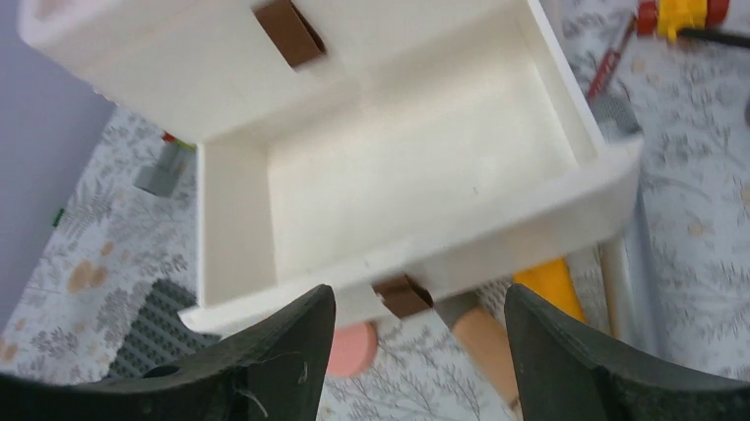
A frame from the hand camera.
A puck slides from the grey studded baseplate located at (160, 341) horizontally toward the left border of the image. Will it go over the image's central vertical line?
No
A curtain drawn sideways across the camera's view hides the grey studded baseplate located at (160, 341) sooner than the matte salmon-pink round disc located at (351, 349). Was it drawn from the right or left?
Left
